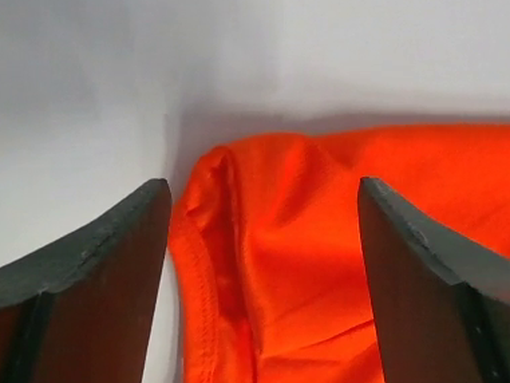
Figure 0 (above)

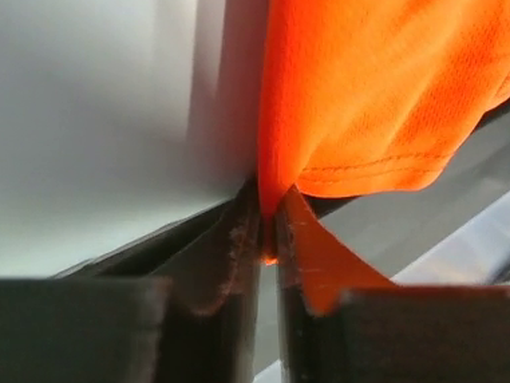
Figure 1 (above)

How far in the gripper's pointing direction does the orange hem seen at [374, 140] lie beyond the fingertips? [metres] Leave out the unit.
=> 0.019
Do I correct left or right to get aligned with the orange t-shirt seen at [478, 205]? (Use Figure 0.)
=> right
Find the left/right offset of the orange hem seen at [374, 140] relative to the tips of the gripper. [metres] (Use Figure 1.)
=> right by 0.035
